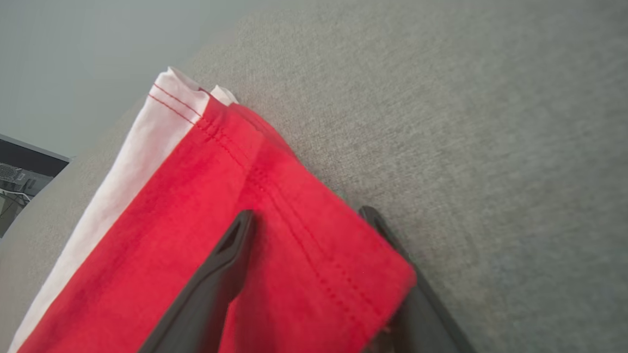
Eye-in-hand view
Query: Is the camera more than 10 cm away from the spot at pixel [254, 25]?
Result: Yes.
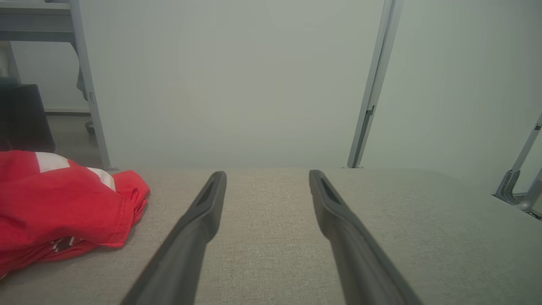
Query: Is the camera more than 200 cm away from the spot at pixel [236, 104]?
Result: No.
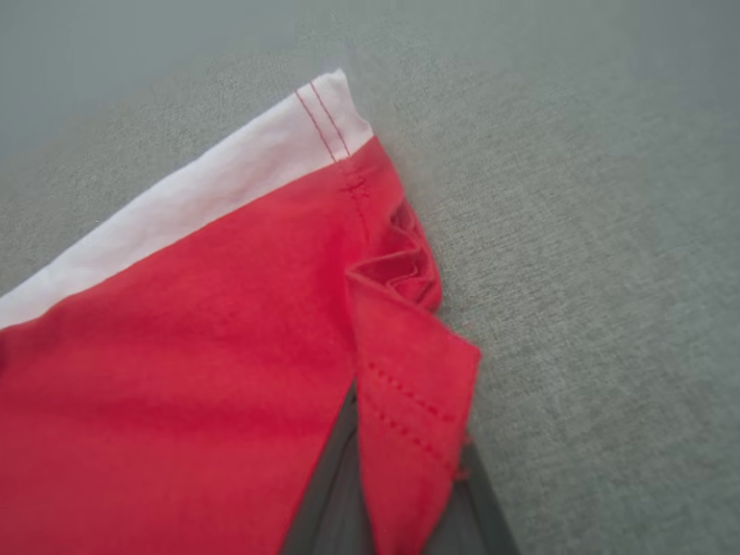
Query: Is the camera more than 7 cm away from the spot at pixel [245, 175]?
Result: Yes.
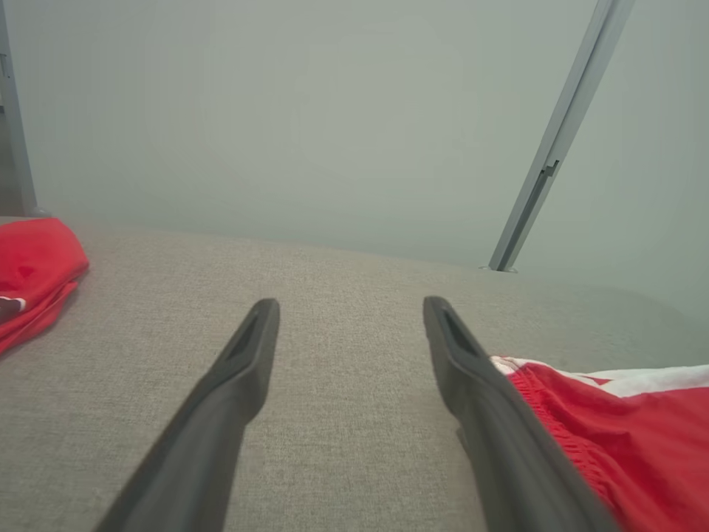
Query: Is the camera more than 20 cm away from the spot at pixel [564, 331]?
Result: Yes.
